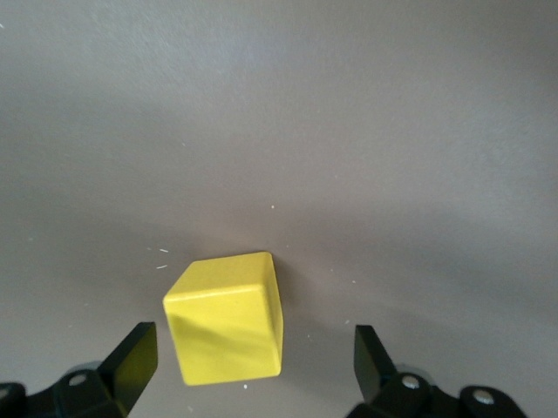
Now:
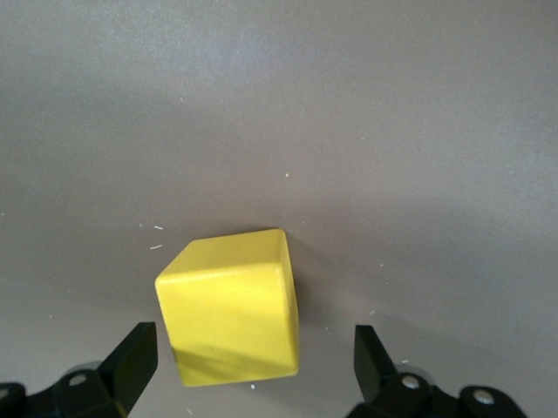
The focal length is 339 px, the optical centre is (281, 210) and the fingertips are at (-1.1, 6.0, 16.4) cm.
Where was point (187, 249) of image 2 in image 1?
[188, 270]
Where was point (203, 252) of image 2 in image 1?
[202, 274]
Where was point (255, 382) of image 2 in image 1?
[246, 382]
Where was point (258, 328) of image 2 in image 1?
[248, 338]
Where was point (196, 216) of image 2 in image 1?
[196, 240]
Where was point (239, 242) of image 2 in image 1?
[232, 264]
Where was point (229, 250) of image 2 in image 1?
[224, 272]
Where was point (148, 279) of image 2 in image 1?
[155, 294]
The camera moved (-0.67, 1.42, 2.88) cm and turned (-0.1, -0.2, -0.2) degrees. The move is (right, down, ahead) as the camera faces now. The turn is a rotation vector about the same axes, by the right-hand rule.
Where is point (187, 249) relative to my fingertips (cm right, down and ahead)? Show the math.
Match in image 1: (188, 270)
Lens distortion: small
Corrected for the turn = (188, 270) rotated by (0.1, 0.2, 0.2) degrees = (189, 269)
Shift in y = 269 − 249 = 20 px
Pixels from centre = 269 − 210 = 59 px
Depth = (focal length × move down − pixels from centre × move ahead) ÷ shift = (339 × 1.42 − 59 × 2.88) ÷ 20 = (481.38 − 169.92) ÷ 20 = 311.46 ÷ 20 = 15.6 cm
Right of the camera = (x − centre x) × depth ÷ focal length = (187 − 281) × 15.6 ÷ 339 = -4.3 cm
Down from the camera = (y − centre y) × depth ÷ focal length = (249 − 210) × 15.6 ÷ 339 = 1.8 cm
Offset = (right, down, depth) − fingertips = (-4.3, 1.8, 15.6) − (-1.1, 6.0, 16.4) = (-3.2, -4.2, -0.8) cm
Would closing now pinch that exact spot? no
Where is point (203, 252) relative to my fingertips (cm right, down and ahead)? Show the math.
Match in image 1: (202, 274)
Lens distortion: small
Corrected for the turn = (202, 274) rotated by (0.1, 0.2, 0.2) degrees = (203, 273)
Shift in y = 273 − 252 = 21 px
Pixels from centre = 273 − 210 = 63 px
Depth = (focal length × move down − pixels from centre × move ahead) ÷ shift = (339 × 1.42 − 63 × 2.88) ÷ 21 = (481.38 − 181.44) ÷ 21 = 299.94 ÷ 21 = 14.3 cm
Right of the camera = (x − centre x) × depth ÷ focal length = (203 − 281) × 14.3 ÷ 339 = -3.3 cm
Down from the camera = (y − centre y) × depth ÷ focal length = (252 − 210) × 14.3 ÷ 339 = 1.8 cm
Offset = (right, down, depth) − fingertips = (-3.3, 1.8, 14.3) − (-1.1, 6.0, 16.4) = (-2.2, -4.2, -2.1) cm
Would closing now pinch that exact spot? no
